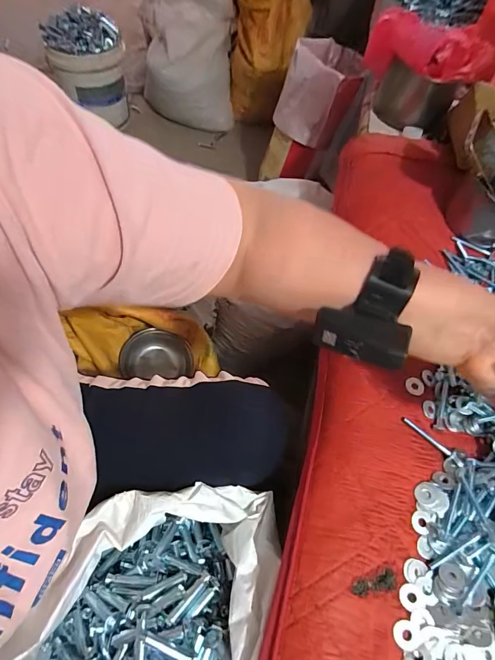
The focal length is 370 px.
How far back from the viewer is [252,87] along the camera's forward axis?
4.718ft

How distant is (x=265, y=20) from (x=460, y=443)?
1.416 metres

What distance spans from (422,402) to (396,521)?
138 millimetres

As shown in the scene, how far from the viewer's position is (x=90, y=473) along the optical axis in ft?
1.100

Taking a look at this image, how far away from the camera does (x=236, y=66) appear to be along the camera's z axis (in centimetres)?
144.3

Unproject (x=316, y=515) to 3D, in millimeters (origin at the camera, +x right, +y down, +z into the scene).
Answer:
(69, 190, 358)

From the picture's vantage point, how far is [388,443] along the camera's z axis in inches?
15.38

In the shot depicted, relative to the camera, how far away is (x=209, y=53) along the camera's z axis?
133.6 centimetres

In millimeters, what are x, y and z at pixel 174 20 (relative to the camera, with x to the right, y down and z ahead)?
(-241, -963, 1283)

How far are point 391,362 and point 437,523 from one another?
0.201 meters

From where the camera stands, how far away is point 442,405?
42.3cm

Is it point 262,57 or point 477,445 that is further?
point 262,57

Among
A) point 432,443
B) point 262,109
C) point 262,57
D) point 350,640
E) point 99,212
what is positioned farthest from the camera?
point 262,109

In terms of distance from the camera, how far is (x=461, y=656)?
0.957ft

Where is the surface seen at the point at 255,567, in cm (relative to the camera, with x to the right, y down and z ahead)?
(0.8, 26.0, 37.5)

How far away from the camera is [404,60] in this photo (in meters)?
0.681

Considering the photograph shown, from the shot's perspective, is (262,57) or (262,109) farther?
(262,109)

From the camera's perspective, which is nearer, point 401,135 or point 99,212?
point 99,212

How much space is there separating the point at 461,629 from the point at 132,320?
63.0cm

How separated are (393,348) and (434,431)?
0.195 metres

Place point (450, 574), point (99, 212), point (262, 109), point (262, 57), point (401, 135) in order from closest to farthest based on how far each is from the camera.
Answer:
point (99, 212)
point (450, 574)
point (401, 135)
point (262, 57)
point (262, 109)

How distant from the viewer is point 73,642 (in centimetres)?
37.2

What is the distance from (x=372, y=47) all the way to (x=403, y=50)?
56 mm
